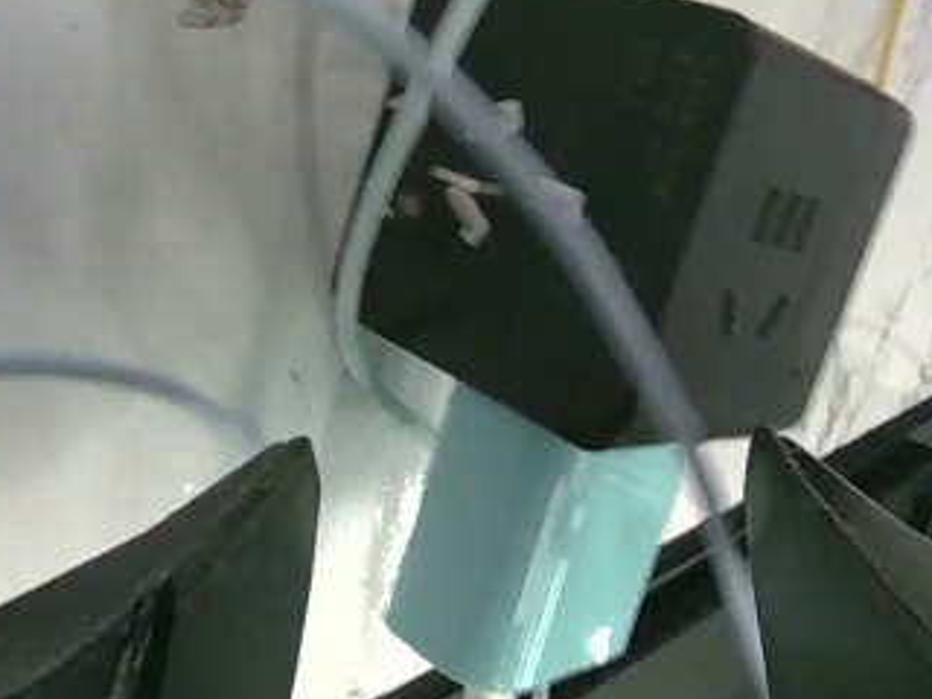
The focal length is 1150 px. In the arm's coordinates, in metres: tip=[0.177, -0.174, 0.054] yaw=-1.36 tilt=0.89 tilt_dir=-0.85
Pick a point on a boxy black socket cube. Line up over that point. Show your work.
Boxy black socket cube: pixel (610, 237)
Going straight down, the gripper lands at: (291, 334)
Gap right in the image ≈ 0.019 m
Gap up in the image ≈ 0.025 m
Image right, in the arm's axes = (cos(yaw), sin(yaw)) = (cos(-1.36), sin(-1.36)) = (0.209, -0.978)
Image up, in the arm's axes = (-sin(yaw), cos(yaw)) = (0.978, 0.209)
Move = gap right × image right + gap up × image up = 0.019 × (0.209, -0.978) + 0.025 × (0.978, 0.209) = (0.028, -0.013) m
Goal = tip + move = (0.177, -0.174) + (0.028, -0.013) = (0.205, -0.187) m
Distance to move = √(0.028² + (-0.013)²) = 0.031 m
Lined up already (within 0.02 m)? 0.031 ≥ 0.02, so no
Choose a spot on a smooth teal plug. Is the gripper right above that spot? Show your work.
Smooth teal plug: pixel (522, 557)
Going straight down, the gripper lands at: (291, 334)
Gap right in the image ≈ 0.007 m
Gap up in the image ≈ -0.024 m
Image right, in the arm's axes = (cos(yaw), sin(yaw)) = (cos(-1.36), sin(-1.36)) = (0.209, -0.978)
Image up, in the arm's axes = (-sin(yaw), cos(yaw)) = (0.978, 0.209)
Move = gap right × image right + gap up × image up = 0.007 × (0.209, -0.978) + (-0.024) × (0.978, 0.209) = (-0.022, -0.012) m
Goal = tip + move = (0.177, -0.174) + (-0.022, -0.012) = (0.155, -0.186) m
Distance to move = √((-0.022)² + (-0.012)²) = 0.025 m
Lined up (within 0.02 m)? 0.025 ≥ 0.02, so no
